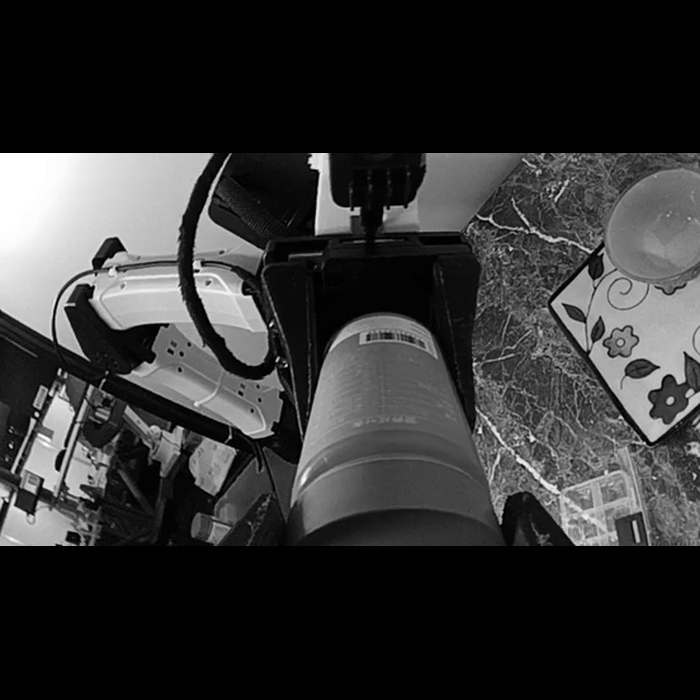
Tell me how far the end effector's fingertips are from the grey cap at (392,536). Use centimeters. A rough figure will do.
2
